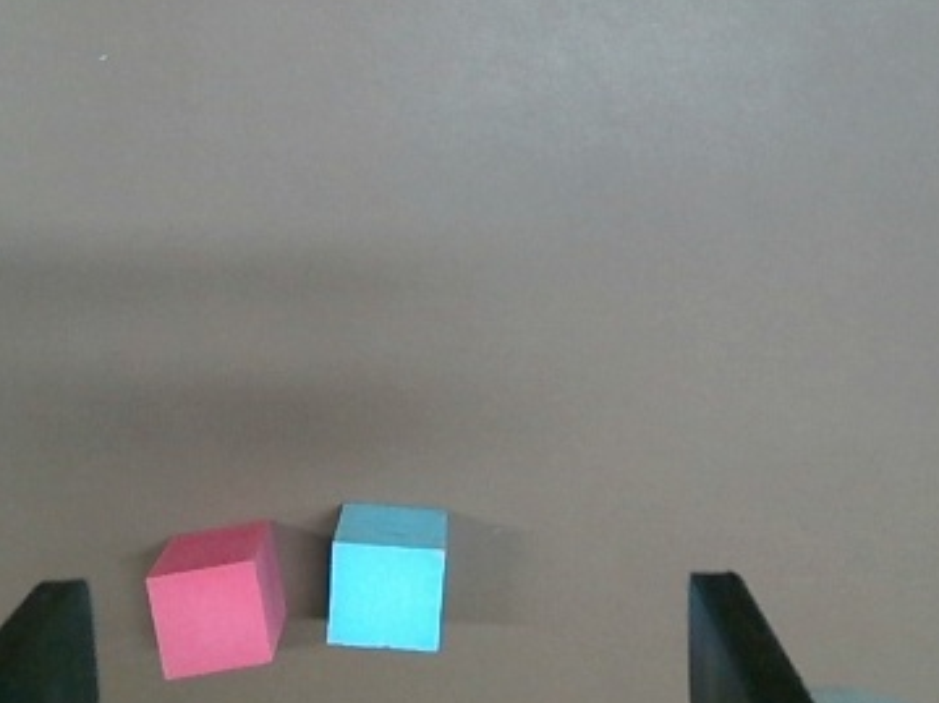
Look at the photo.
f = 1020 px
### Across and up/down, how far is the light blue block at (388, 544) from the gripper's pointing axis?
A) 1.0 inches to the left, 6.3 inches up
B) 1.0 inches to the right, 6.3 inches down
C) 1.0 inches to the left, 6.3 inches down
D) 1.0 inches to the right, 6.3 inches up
C

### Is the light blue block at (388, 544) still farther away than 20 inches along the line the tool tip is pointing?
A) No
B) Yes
A

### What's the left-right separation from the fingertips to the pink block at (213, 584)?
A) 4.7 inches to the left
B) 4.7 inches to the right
A

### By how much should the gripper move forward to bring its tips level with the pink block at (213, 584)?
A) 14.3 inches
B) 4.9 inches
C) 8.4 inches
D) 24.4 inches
A

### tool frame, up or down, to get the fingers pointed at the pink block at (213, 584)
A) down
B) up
A

